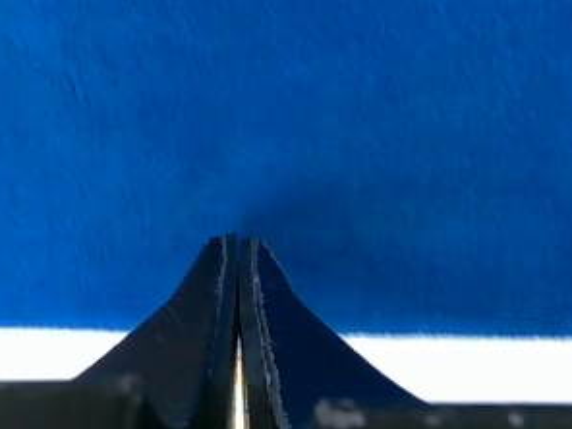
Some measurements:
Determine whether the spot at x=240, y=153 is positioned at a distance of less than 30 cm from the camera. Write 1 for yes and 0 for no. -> 1
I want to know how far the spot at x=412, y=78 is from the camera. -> Looks like 13.5 cm.
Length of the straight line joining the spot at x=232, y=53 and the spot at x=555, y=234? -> Somewhere around 7.0 cm.
